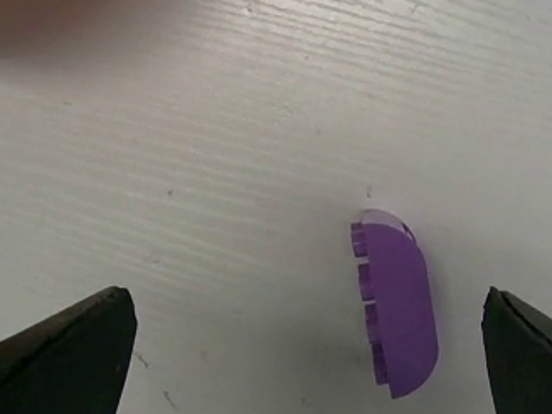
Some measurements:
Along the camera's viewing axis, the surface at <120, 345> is 5.7 inches out.
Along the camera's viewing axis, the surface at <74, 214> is 10.3 inches out.
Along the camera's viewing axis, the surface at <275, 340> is 10.3 inches out.
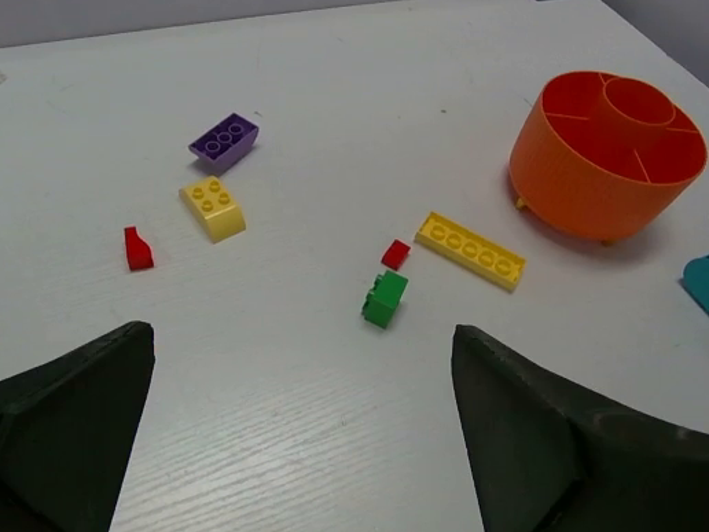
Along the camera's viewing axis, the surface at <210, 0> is 24.3 inches out.
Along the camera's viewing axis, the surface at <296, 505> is 13.5 inches out.
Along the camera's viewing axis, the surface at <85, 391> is 4.1 inches out.
